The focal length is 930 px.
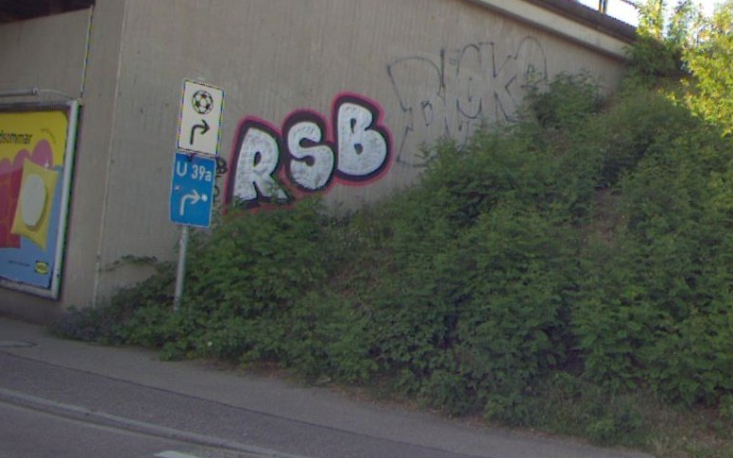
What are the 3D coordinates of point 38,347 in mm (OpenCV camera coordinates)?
(-3884, 1412, 12009)

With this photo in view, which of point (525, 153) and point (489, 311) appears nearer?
point (489, 311)

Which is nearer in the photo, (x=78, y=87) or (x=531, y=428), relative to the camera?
(x=531, y=428)

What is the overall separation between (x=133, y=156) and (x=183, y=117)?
124cm

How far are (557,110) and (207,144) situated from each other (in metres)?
7.37

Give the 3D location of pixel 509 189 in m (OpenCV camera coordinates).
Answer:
(2.04, -0.55, 13.23)

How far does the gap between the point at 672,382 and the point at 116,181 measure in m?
8.07

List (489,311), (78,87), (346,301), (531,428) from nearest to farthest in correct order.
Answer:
(531,428) → (489,311) → (346,301) → (78,87)

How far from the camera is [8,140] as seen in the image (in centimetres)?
1590

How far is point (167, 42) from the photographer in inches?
551

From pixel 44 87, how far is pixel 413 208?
6.15m

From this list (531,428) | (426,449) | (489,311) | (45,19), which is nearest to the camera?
(426,449)

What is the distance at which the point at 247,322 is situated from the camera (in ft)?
40.6

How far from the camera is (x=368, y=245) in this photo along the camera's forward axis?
13.7 metres

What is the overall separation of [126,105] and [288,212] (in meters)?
2.76

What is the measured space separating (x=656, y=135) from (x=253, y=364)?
7.28m

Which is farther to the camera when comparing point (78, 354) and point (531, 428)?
point (78, 354)

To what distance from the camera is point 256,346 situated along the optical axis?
11.5 metres

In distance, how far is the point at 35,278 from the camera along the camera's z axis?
1468 cm

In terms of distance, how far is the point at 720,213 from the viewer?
37.1 ft

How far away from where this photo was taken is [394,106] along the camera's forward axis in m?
16.1

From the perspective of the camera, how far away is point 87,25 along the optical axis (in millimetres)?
14488

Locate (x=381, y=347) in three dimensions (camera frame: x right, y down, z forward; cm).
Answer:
(18, 132, 1076)
